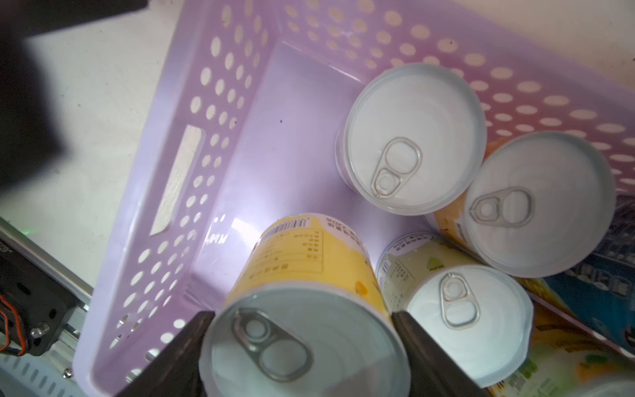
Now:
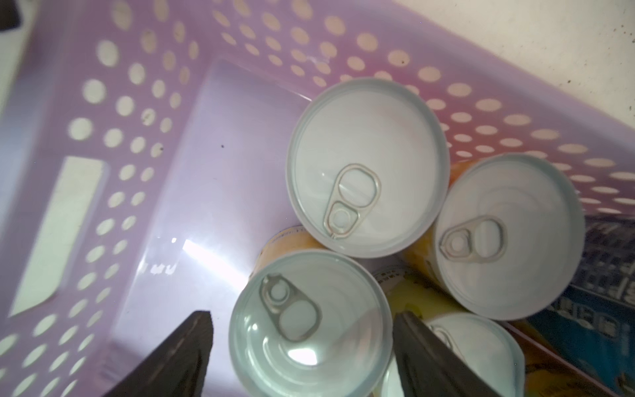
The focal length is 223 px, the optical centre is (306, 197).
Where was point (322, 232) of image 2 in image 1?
[370, 193]
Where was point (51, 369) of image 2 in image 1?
[161, 281]
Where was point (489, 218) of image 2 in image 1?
[519, 189]
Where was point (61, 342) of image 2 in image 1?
[168, 263]
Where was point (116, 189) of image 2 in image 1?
[207, 152]
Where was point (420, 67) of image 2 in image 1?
[467, 53]
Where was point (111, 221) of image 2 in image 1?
[201, 178]
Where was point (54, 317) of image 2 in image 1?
[167, 243]
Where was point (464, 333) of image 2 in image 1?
[485, 285]
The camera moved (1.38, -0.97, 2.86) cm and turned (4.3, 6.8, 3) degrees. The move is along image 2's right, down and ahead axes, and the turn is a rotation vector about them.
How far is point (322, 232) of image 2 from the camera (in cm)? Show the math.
Match in image 1: (370, 193)
Lens distortion: small
With the camera's turn undone = (370, 193) rotated by (-4.3, -6.8, -3) degrees = (342, 207)
Disparity in y = 207 - 232 = -25 px
Pixels from centre = 207 - 197 = 10 px
Depth = (focal length × move down - pixels from centre × move ahead) / disparity = (223 × (-0.97) - 10 × 2.86) / (-25) = (-216.31 - 28.6) / (-25) = -244.91 / (-25) = 9.8 cm
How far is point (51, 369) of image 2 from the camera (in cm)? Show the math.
Match in image 1: (161, 281)
Lens distortion: small, but non-square pixels can throw off triangulation
Depth ≈ 12.0 cm
